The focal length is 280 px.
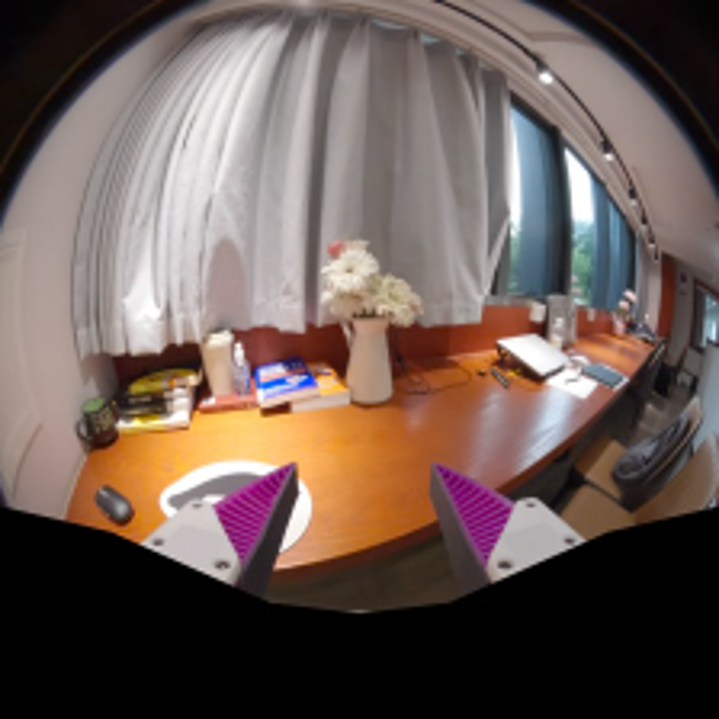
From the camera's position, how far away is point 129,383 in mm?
563

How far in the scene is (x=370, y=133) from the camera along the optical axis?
653mm

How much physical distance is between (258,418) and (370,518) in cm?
37.0

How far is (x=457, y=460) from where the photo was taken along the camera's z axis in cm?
50.5

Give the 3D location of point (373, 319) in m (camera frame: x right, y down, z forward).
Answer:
(0.032, -0.090, 0.643)

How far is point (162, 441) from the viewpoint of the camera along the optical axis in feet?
1.616

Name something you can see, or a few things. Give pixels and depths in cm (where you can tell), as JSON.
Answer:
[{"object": "window", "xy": [563, 210]}, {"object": "wooden desk", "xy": [386, 450], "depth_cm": 53.8}, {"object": "curtains", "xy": [258, 178], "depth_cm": 60.6}, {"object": "open laptop", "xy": [531, 354], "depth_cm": 93.9}]

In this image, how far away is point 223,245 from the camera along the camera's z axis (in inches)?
21.19

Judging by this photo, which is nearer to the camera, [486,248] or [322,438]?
[322,438]

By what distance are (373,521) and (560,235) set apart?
1.882 m

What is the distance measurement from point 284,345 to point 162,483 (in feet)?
1.762

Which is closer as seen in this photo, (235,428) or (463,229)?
(235,428)

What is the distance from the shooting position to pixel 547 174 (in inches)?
45.60

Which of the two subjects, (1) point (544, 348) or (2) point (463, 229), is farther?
(1) point (544, 348)

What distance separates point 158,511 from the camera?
316mm

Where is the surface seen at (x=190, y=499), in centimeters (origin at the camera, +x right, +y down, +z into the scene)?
(-28.4, 23.6, 36.3)

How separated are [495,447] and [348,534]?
14.52 inches

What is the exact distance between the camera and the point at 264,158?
1.949ft
